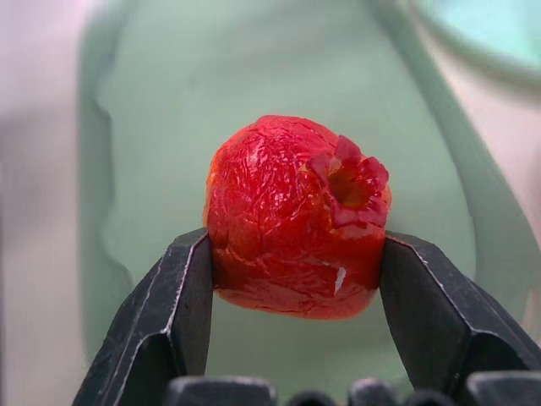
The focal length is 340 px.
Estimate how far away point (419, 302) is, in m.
0.071
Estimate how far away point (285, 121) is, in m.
0.094
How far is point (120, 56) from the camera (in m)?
0.214
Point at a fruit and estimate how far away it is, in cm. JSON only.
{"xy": [296, 216], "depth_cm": 7.7}
